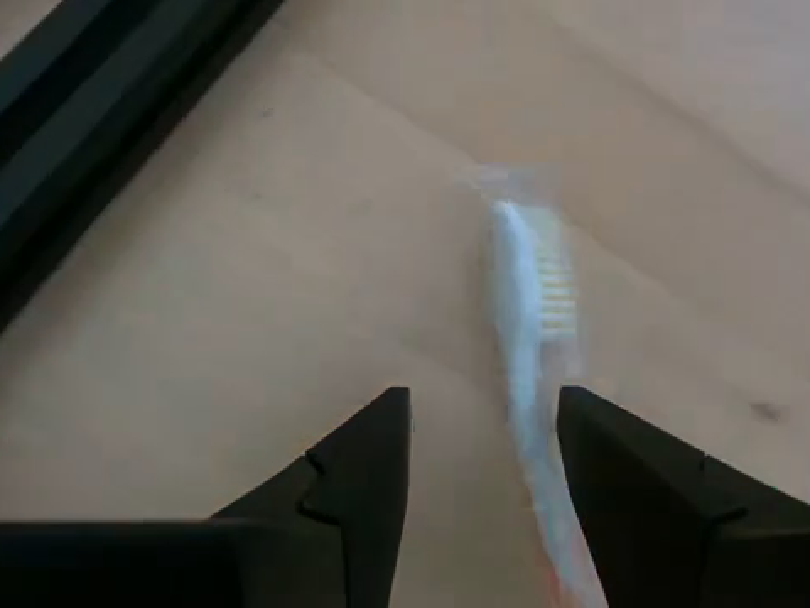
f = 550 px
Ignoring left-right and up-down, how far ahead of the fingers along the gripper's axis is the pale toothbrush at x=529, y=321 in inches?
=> 0.5 inches
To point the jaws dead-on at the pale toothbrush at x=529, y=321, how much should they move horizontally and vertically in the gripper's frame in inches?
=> Right: 0.4 inches; up: 0.5 inches
